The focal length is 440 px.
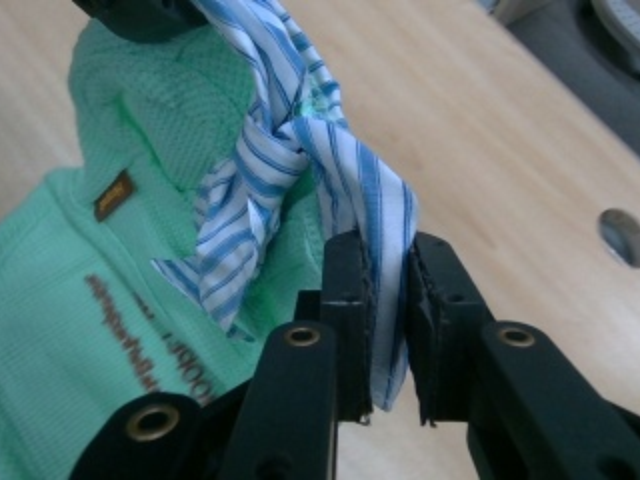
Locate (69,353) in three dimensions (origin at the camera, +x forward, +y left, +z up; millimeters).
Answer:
(191, 106, -48)

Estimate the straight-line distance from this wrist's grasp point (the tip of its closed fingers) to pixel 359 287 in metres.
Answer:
0.037

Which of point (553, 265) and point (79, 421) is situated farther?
point (553, 265)

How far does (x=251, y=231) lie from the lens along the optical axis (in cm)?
12.6

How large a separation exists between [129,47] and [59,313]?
0.122m

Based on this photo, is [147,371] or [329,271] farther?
[147,371]

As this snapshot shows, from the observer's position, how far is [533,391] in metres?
0.055

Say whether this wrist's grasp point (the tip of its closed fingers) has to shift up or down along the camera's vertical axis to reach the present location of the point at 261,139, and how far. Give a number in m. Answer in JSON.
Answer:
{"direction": "up", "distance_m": 0.029}

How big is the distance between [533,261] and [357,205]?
22.9cm

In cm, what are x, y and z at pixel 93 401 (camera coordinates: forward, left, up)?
(18.4, 9.3, -6.6)

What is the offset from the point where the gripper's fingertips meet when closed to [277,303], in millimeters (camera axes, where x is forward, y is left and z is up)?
(32, 30, -14)

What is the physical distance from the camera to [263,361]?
0.063m

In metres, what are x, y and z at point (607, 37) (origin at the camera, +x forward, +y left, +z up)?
(1.419, -0.985, 0.697)

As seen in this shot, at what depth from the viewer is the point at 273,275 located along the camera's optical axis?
0.137 metres

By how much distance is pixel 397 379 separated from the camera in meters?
0.094

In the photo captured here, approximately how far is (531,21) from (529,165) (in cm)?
133.7

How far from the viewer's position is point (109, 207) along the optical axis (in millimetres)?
198

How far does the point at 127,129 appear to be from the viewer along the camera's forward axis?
0.164 metres

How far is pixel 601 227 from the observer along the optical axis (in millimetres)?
306

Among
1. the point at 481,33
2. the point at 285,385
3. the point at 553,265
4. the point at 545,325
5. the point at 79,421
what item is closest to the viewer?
the point at 285,385

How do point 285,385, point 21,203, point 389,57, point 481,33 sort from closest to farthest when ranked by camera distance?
point 285,385, point 21,203, point 389,57, point 481,33

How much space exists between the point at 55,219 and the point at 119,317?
0.190 feet

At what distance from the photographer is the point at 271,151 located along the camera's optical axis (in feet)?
0.322

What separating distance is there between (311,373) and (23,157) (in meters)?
0.236

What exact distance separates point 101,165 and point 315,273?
0.115 meters

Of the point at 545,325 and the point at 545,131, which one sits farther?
the point at 545,131

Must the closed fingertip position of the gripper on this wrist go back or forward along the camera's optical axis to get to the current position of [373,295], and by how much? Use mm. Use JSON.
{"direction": "back", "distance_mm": 22}
